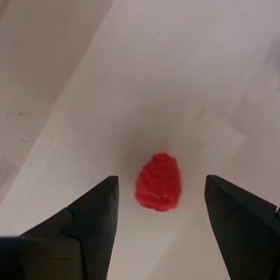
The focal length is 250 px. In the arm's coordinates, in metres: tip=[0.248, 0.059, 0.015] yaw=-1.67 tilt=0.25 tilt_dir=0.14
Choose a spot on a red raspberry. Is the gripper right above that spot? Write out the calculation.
Red raspberry: at (159, 181)
Going straight down, the gripper lands at: (156, 179)
Error right in the image ~ 0.001 m
Error up in the image ~ -0.001 m
Image right, in the arm's axes = (cos(yaw), sin(yaw)) = (cos(-1.67), sin(-1.67)) = (-0.099, -0.995)
Image up, in the arm's axes = (-sin(yaw), cos(yaw)) = (0.995, -0.099)
Move = error right * image right + error up * image up = 0.001 * (-0.099, -0.995) + (-0.001) * (0.995, -0.099) = (-0.001, -0.001) m
Goal = tip + move = (0.248, 0.059) + (-0.001, -0.001) = (0.247, 0.058) m
Length of the move = sqrt((-0.001)**2 + (-0.001)**2) = 0.001 m
Lined up (within 0.02 m)? 0.001 < 0.02, so yes
